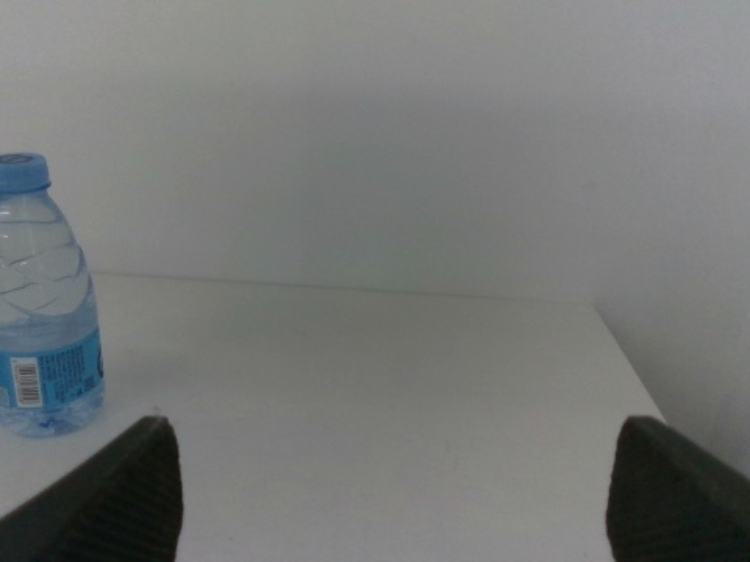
Prompt: How far does the bottle @ (35,294) sit to either side of the jaws?
Response: 186 millimetres to the left.

Prompt: How much approach distance remains between the fingertips and the bottle @ (35,294)?
Response: About 264 millimetres.

